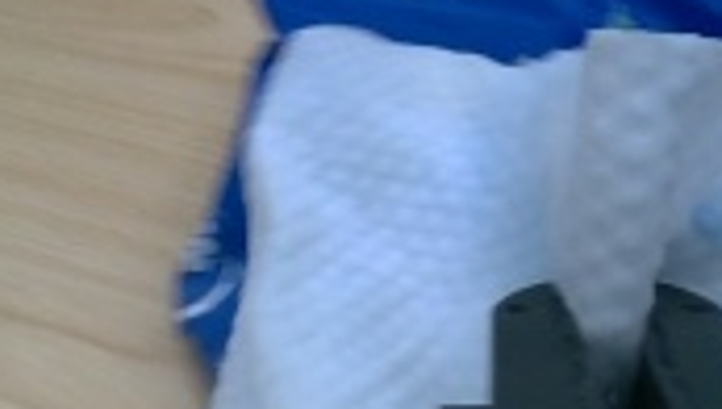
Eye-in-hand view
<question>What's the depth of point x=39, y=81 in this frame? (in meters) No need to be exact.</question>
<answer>Approx. 0.23 m.</answer>
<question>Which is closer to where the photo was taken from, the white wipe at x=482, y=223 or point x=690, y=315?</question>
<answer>Point x=690, y=315.</answer>
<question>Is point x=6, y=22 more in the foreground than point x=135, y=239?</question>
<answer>No.</answer>
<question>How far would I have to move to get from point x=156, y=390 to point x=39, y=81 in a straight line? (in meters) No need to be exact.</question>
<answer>Approx. 0.10 m.</answer>
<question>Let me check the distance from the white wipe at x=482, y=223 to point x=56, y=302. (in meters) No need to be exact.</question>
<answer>Approx. 0.09 m.</answer>
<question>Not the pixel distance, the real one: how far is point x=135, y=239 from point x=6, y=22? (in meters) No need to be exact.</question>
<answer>Approx. 0.09 m.</answer>
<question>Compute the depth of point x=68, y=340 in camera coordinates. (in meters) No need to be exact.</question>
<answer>Approx. 0.17 m.</answer>
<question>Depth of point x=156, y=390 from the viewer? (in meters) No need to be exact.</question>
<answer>Approx. 0.16 m.</answer>
